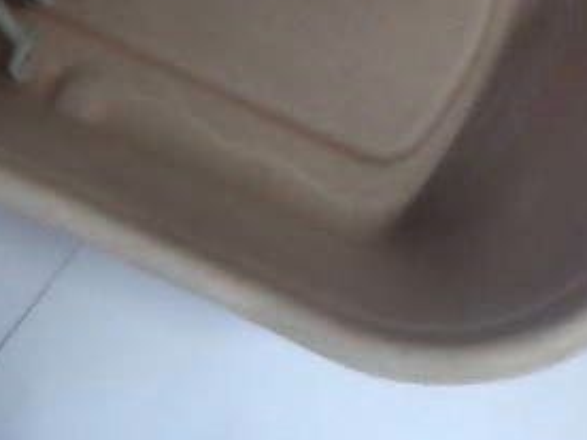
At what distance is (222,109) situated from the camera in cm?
17.7

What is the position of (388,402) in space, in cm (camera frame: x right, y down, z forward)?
(1.8, 3.4, 18.2)

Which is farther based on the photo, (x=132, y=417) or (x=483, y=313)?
(x=132, y=417)

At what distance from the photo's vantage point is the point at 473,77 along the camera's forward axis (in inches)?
7.11

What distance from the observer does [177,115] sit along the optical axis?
6.91 inches

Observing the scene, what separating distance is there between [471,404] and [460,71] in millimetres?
62

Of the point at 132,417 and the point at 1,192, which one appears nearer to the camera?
the point at 1,192

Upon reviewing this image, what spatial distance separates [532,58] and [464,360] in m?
0.067

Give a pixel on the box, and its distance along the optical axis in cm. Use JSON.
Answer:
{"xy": [564, 334], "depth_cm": 13.5}

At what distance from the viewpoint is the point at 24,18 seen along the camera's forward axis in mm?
173

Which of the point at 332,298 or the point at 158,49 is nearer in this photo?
the point at 332,298

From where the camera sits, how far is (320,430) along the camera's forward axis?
0.594 ft

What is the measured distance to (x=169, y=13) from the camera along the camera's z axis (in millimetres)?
176

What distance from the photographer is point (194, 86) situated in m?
0.176

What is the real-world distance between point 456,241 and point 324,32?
0.045m

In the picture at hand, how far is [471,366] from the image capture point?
0.133 meters

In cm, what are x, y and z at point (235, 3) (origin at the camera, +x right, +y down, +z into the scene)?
(-1.1, -3.9, 17.7)

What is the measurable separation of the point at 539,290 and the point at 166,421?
7.5 centimetres
